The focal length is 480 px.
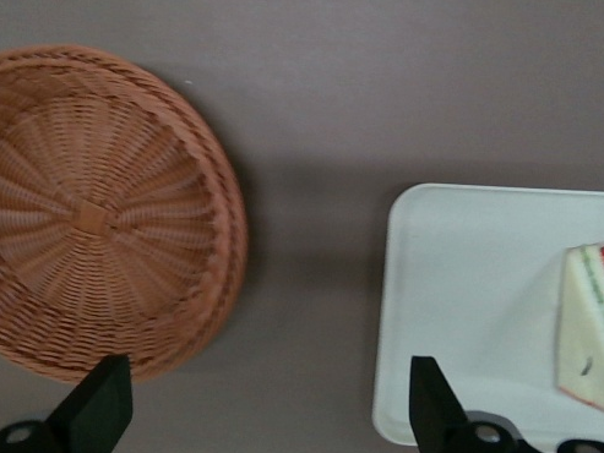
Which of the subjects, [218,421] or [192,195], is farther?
[218,421]

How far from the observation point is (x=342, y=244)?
43.7cm

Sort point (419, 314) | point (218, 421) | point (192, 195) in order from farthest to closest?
1. point (218, 421)
2. point (419, 314)
3. point (192, 195)

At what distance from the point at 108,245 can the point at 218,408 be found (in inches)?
7.91

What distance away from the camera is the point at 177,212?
427 millimetres

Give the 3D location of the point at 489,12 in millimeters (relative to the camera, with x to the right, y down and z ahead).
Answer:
(152, -173, 375)

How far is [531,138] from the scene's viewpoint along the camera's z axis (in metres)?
0.399

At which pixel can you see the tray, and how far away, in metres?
[466, 278], 0.436 metres

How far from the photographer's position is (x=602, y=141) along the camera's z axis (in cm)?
39.5

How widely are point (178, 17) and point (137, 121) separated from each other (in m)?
0.094

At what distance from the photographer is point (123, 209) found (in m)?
0.432

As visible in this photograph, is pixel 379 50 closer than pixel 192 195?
Yes

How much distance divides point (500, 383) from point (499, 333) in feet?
0.177

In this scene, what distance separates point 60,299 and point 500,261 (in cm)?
41.6

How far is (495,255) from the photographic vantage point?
0.428 metres

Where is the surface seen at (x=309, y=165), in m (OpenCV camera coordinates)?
(0.007, -0.054, 0.420)

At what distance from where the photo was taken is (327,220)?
0.432 meters

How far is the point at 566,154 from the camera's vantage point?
40.0 centimetres
